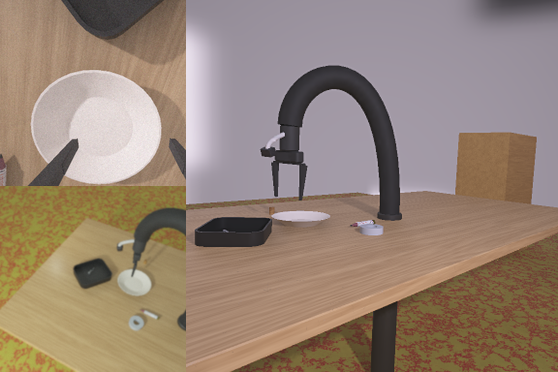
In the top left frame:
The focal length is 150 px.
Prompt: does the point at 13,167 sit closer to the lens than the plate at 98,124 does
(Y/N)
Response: N

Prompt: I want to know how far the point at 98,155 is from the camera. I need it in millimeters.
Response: approx. 241 millimeters

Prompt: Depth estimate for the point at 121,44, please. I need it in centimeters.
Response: approx. 19.7 centimeters

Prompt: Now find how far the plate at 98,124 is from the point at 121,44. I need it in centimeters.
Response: approx. 11.9 centimeters

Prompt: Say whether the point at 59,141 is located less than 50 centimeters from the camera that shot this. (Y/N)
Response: Y

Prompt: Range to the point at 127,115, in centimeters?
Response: approx. 21.4 centimeters

